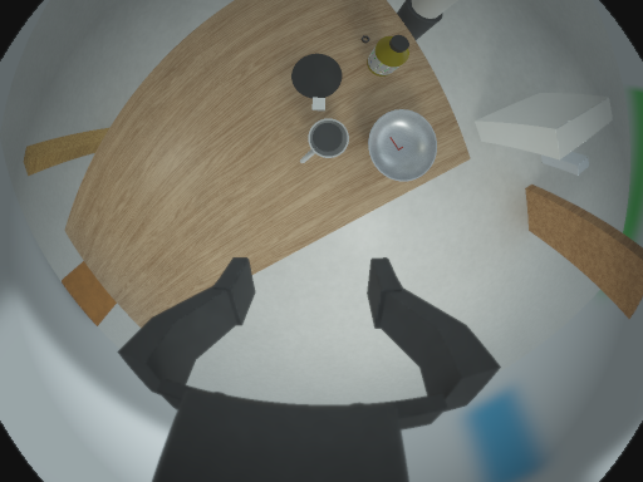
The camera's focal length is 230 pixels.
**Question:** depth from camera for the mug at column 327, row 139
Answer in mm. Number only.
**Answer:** 450

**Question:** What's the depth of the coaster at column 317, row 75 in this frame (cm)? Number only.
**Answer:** 38.6

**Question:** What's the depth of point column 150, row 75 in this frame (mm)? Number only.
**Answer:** 354

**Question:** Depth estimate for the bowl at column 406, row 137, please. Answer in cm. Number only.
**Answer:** 44.2

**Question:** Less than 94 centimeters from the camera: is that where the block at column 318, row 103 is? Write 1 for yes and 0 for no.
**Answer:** 1

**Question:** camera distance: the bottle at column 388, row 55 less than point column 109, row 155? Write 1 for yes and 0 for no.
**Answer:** 1

